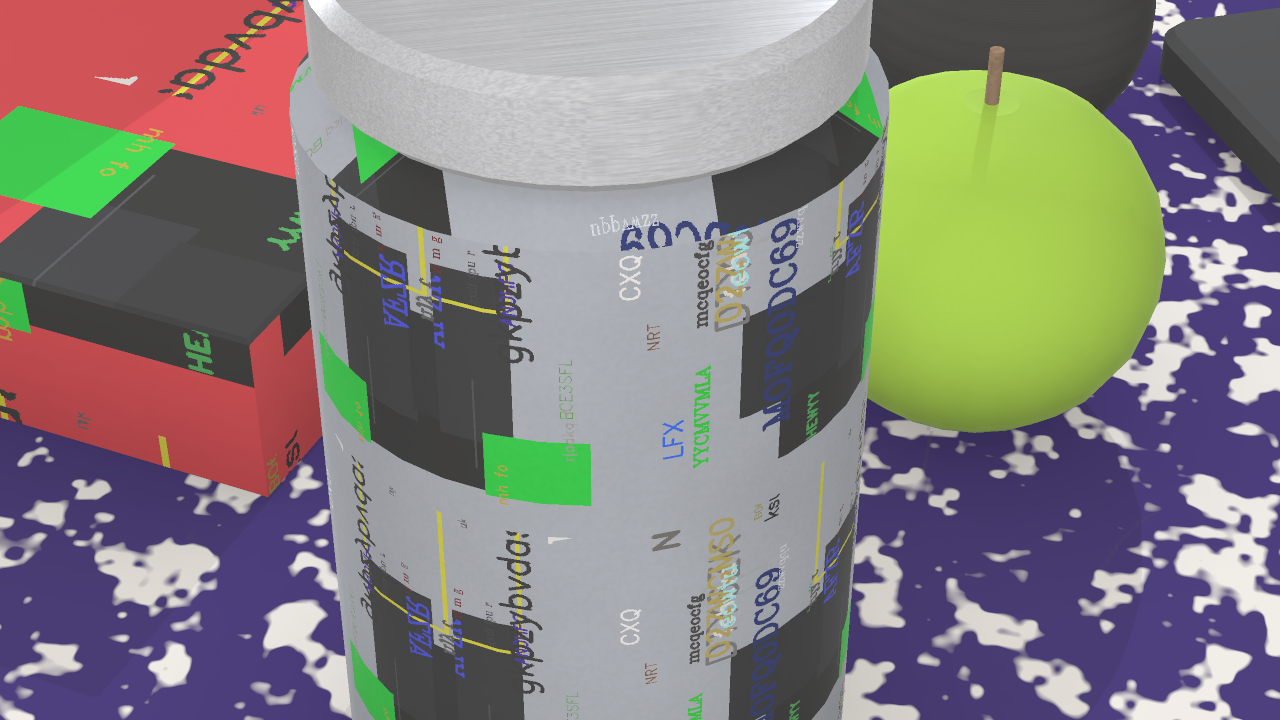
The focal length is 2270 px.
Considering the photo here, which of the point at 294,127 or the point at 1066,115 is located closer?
the point at 294,127

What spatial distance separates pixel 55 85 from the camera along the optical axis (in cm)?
44.9

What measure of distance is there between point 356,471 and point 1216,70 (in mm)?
272

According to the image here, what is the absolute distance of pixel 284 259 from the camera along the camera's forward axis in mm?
400

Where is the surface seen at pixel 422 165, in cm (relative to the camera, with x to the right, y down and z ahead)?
(-2.5, -2.3, 26.6)

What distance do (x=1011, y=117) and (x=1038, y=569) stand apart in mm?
77

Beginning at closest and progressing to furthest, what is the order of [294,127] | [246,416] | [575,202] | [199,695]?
[575,202]
[294,127]
[199,695]
[246,416]

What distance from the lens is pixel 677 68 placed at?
254mm

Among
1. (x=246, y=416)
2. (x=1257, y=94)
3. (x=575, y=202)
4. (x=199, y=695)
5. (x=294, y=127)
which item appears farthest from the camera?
(x=1257, y=94)

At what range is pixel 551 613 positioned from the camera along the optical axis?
0.294 meters

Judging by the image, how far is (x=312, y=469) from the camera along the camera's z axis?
1.339 ft

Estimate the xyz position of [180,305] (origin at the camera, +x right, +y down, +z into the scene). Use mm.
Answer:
(-79, -9, 389)

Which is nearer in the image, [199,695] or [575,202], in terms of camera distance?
[575,202]

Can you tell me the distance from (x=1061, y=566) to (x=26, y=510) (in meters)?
0.180

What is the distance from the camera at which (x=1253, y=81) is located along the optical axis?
0.497 metres

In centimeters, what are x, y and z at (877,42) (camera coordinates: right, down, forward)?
(4.9, -6.6, 47.3)

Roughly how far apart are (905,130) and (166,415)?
0.138 m

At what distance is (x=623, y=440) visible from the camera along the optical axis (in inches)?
10.90

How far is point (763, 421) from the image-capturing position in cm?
28.3

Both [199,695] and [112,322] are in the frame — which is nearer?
[199,695]

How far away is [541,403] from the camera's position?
0.897ft

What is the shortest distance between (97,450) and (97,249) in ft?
0.123

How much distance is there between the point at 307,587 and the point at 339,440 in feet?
0.287
